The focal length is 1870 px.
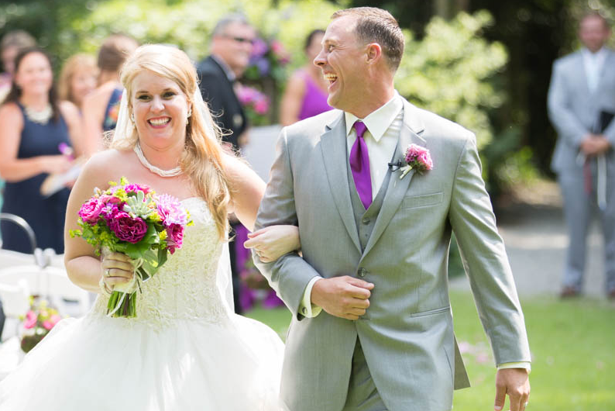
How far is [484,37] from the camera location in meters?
37.4

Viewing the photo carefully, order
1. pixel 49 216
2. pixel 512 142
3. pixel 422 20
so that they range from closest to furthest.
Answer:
pixel 49 216 → pixel 512 142 → pixel 422 20

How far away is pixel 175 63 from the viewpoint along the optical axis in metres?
7.69

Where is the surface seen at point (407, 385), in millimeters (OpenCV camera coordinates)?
(351, 636, 6609)

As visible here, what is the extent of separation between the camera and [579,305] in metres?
18.6

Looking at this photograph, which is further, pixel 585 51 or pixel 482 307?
pixel 585 51

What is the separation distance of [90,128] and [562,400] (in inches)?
168

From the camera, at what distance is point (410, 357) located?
21.9ft

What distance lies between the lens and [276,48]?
20493mm

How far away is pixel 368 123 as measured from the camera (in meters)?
6.97

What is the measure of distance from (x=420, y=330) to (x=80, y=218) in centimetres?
130

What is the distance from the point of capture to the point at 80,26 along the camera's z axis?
27.7 metres

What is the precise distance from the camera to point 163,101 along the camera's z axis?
300 inches

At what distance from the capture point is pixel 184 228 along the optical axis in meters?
7.52

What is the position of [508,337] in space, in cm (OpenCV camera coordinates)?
(72, 47, 669)

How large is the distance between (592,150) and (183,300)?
11.6 metres

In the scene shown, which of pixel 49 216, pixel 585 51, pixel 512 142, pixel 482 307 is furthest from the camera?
pixel 512 142

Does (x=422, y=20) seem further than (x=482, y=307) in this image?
Yes

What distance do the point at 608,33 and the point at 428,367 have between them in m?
13.3

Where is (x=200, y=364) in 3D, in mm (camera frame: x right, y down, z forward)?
(-425, 630, 7403)

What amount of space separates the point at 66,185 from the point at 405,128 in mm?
8655

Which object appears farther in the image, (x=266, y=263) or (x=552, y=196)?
(x=552, y=196)

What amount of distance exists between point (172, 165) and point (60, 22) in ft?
70.0
